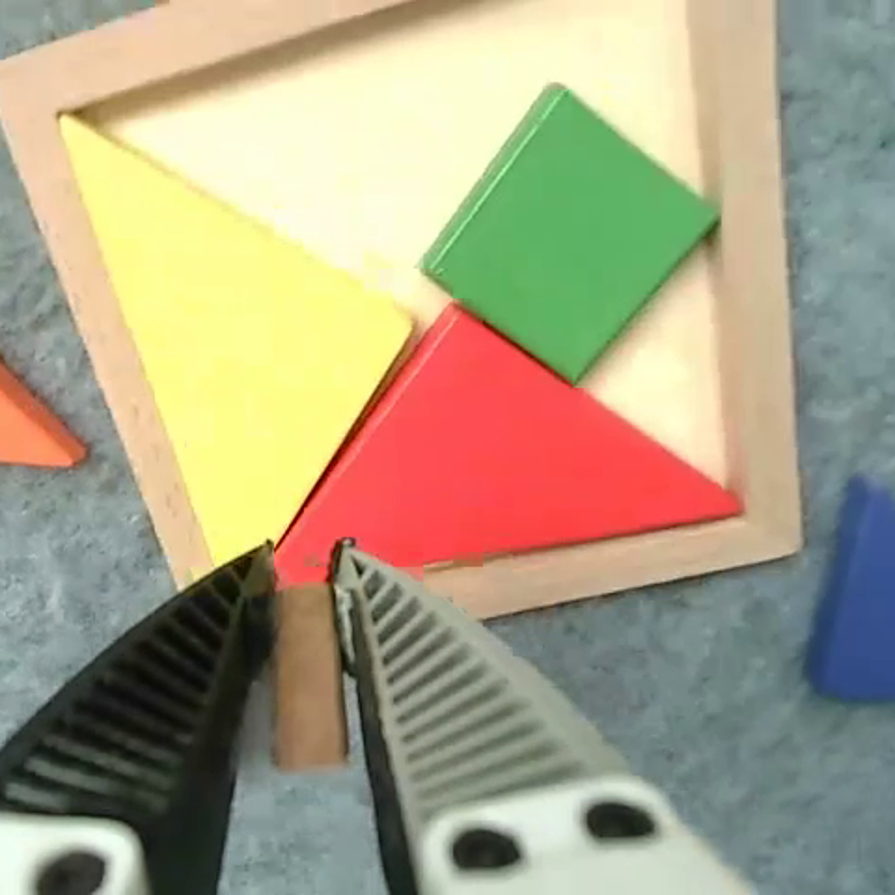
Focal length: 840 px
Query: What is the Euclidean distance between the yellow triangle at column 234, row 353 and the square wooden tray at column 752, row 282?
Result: ~8.9 cm
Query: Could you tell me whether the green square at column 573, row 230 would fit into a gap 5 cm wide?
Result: yes
